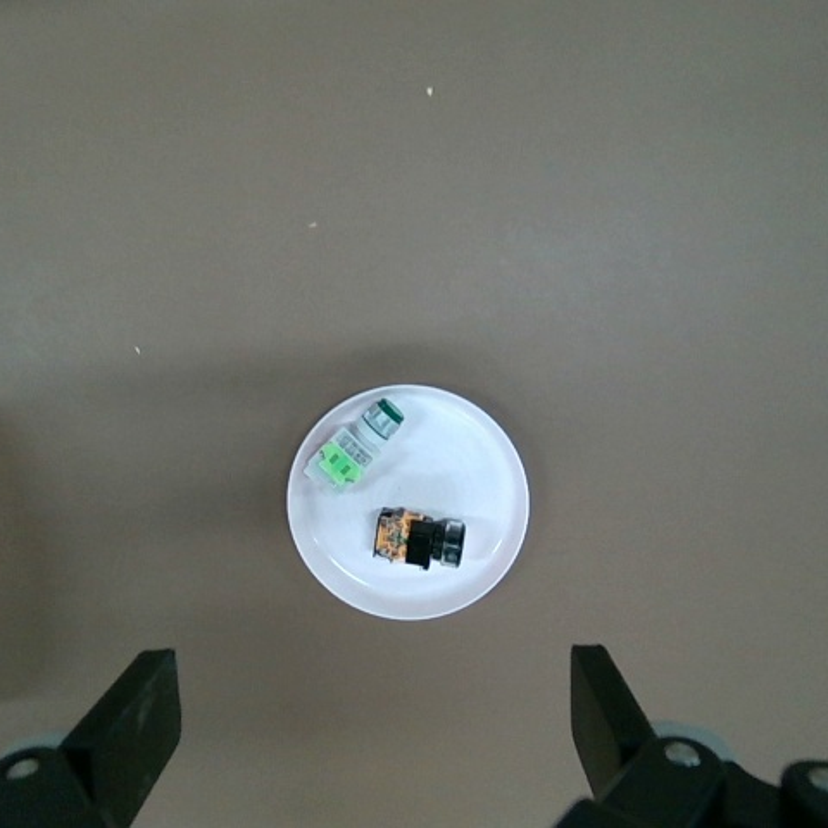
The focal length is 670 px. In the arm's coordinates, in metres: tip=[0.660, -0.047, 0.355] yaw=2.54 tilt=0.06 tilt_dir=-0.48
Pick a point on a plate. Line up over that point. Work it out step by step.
Plate: pixel (451, 464)
Where the gripper would land: (427, 437)
Offset right in the image ≈ 0.018 m
Offset up in the image ≈ -0.021 m
Image right, in the arm's axes = (cos(yaw), sin(yaw)) = (cos(2.54), sin(2.54)) = (-0.824, 0.566)
Image up, in the arm's axes = (-sin(yaw), cos(yaw)) = (-0.566, -0.824)
Move = offset right × image right + offset up × image up = 0.018 × (-0.824, 0.566) + (-0.021) × (-0.566, -0.824) = (-0.003, 0.027) m
Target = tip + move = (0.660, -0.047) + (-0.003, 0.027) = (0.657, -0.020) m
Length of the move = √((-0.003)² + 0.027²) = 0.027 m
Lined up before the move (within 0.02 m)? 0.027 ≥ 0.02, so no
